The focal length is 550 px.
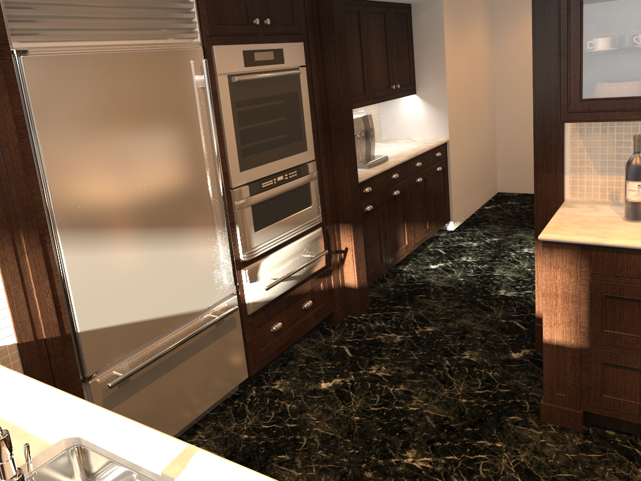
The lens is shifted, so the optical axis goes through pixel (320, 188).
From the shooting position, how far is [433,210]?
503 cm

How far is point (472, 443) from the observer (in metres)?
2.46

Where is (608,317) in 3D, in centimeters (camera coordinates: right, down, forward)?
(121, 54, 231)

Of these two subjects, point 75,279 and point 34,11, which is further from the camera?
point 75,279

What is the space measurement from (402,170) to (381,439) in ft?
7.66

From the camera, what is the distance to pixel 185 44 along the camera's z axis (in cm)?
254

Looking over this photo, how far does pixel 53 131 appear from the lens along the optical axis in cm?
200

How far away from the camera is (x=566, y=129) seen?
279 cm

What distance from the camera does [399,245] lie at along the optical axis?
447 centimetres

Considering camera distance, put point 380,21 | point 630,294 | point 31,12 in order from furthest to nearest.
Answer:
point 380,21, point 630,294, point 31,12

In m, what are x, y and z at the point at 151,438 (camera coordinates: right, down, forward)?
(-0.39, 0.57, 1.27)

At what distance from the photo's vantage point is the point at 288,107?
316cm

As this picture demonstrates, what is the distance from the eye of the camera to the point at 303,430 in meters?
2.66

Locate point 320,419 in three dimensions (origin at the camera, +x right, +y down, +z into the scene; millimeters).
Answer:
(2, 1141, 2730)

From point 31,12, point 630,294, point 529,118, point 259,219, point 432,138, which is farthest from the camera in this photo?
point 529,118

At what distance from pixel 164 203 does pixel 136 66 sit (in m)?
0.59

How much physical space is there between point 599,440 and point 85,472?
2.11m

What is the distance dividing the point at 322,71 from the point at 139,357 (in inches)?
77.4

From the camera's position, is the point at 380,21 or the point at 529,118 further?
the point at 529,118

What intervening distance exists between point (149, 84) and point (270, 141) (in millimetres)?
841

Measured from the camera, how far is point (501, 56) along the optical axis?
627 centimetres

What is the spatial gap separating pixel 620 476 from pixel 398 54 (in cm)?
365

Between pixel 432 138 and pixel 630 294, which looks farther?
pixel 432 138
